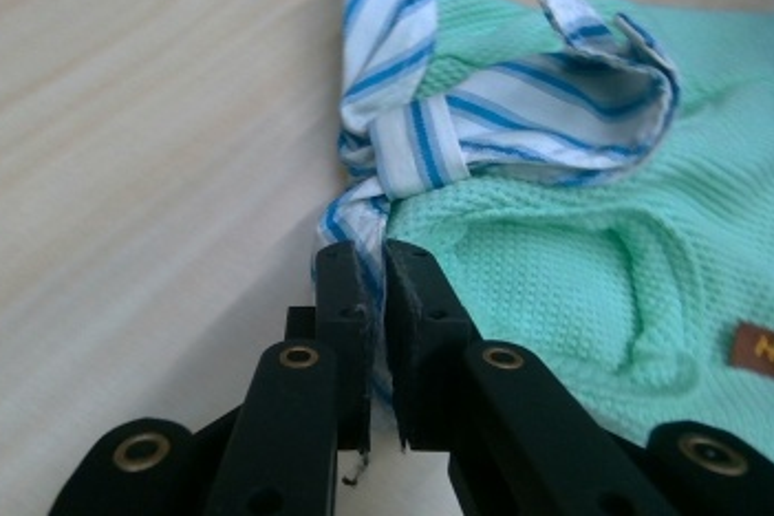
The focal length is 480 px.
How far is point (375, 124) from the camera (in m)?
0.123
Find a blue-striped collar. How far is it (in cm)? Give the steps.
Location: (477, 120)
Opposite edges: (338, 148), (653, 148)
Apparent size = 653 - 338 = 315 px
Physical size ≈ 7.8 cm
Depth = focal length × physical size / apparent size = 480 × 7.8 / 315 = 11.9 cm
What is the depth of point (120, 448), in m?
0.057
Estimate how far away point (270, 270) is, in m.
0.131
